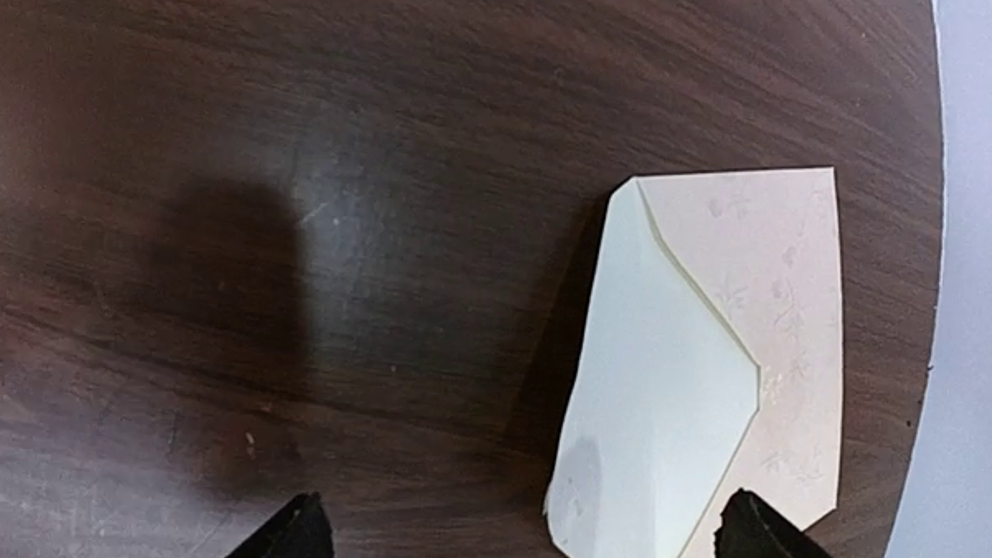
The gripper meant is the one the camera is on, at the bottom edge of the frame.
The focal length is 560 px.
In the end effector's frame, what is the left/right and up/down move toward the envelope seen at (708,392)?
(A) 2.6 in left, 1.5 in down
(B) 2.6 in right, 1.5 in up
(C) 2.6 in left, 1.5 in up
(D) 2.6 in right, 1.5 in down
D
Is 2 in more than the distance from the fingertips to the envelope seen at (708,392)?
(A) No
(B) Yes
A
